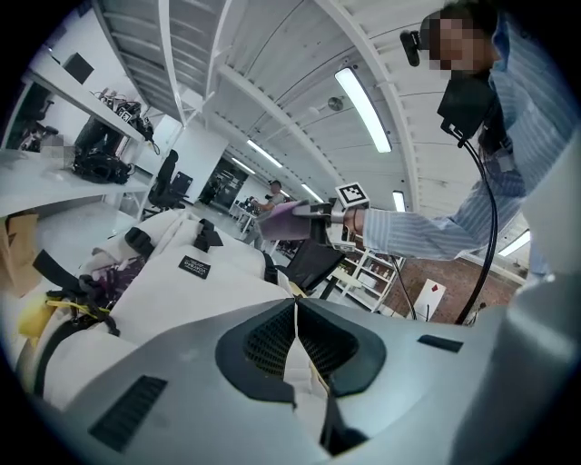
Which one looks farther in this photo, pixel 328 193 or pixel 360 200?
pixel 328 193

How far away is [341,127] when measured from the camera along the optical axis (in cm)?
195.0

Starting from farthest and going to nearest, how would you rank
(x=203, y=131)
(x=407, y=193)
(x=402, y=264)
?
(x=203, y=131) > (x=402, y=264) > (x=407, y=193)

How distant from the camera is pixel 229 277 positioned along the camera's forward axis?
212 mm

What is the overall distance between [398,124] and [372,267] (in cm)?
344.1

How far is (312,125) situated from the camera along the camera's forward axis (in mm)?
2242

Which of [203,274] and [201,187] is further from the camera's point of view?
[201,187]

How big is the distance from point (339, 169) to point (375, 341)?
3735 mm

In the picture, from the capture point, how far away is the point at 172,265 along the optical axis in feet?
0.498

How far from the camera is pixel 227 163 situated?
418.0 centimetres

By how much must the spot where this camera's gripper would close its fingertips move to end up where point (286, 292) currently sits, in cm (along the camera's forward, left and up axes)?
(16.4, 2.3, -7.5)

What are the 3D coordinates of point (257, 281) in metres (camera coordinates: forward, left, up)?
(0.250, 0.069, -0.096)

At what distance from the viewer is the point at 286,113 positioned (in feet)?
7.226

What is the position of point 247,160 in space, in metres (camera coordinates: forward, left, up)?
(4.442, 1.644, 2.564)

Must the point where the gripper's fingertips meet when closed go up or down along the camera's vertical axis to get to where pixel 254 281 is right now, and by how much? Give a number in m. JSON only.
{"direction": "down", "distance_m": 0.041}

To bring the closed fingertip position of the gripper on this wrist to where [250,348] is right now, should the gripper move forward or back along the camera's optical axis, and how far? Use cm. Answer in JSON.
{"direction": "back", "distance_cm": 5.5}

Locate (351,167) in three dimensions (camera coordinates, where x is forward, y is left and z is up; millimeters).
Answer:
(2863, -1343, 1490)

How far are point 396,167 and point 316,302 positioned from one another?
298.3 centimetres

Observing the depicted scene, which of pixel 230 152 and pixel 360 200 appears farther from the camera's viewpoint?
pixel 230 152

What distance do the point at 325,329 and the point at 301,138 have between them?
3181 mm

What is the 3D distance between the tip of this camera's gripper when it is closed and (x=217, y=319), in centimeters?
6.8

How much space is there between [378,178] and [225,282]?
11.200 ft

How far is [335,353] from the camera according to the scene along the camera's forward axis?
62mm

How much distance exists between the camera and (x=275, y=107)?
6.641ft

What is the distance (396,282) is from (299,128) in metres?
4.513

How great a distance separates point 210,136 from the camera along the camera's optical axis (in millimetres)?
3809

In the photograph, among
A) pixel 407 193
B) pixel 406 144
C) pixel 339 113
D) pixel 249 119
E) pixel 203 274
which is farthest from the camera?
pixel 249 119
